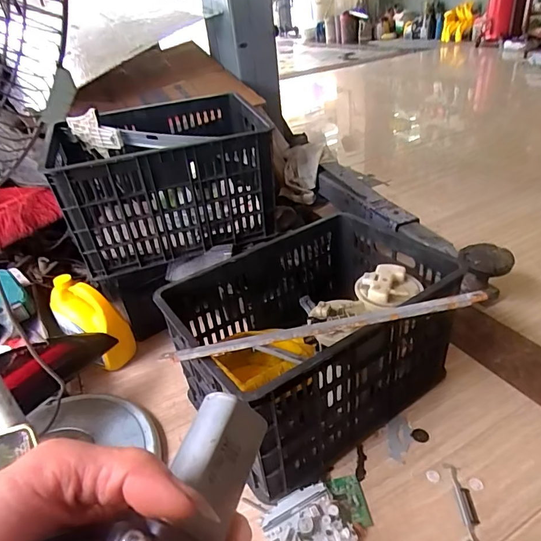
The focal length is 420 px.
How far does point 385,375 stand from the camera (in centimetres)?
72.5

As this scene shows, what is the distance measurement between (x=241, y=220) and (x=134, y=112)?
39.4cm

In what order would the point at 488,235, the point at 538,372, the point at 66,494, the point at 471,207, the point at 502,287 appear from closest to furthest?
the point at 66,494 → the point at 538,372 → the point at 502,287 → the point at 488,235 → the point at 471,207

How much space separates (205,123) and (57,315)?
0.686 m

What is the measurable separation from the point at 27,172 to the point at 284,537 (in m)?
1.214

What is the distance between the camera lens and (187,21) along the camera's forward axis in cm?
139.9

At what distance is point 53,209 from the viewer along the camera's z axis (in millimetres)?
1223

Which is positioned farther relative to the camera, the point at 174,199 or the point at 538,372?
the point at 174,199

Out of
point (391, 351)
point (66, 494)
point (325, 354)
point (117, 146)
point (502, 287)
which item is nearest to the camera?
point (66, 494)

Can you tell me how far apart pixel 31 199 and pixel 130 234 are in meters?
0.469

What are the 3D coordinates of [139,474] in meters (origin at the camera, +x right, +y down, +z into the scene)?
(-0.051, 0.079, 0.160)

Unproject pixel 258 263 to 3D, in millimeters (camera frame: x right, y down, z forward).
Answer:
(-26, -14, 890)

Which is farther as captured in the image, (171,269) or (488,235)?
(488,235)

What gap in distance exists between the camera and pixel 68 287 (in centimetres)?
95.9

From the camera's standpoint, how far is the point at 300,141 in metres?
1.859

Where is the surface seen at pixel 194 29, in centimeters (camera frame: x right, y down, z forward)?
(-28.9, -91.9, 159.8)

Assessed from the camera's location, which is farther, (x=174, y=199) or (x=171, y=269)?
(x=174, y=199)

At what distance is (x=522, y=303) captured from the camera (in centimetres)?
105.3

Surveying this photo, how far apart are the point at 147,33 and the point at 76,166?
92.2cm

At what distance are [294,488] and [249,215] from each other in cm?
61.1

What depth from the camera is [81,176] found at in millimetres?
797

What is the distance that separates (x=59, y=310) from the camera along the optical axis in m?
0.950

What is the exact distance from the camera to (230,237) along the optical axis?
40.54 inches
